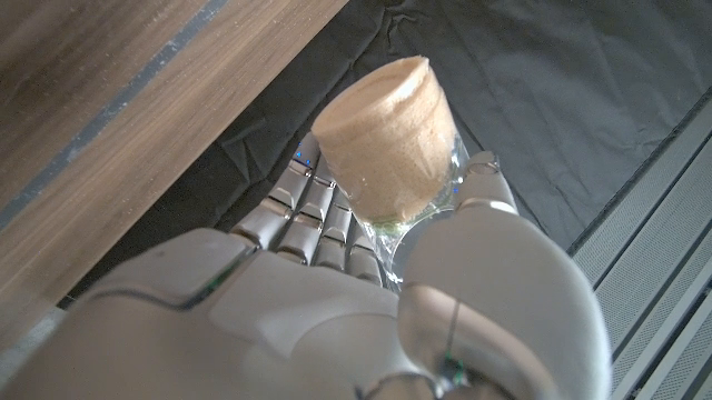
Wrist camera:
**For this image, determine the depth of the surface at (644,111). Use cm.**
68.6 centimetres

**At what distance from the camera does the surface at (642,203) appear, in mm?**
1145 millimetres

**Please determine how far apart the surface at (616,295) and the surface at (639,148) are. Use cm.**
76.5 centimetres

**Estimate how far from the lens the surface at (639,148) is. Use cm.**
70.4 centimetres

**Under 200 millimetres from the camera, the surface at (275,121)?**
no

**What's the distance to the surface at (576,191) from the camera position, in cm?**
68.6 centimetres

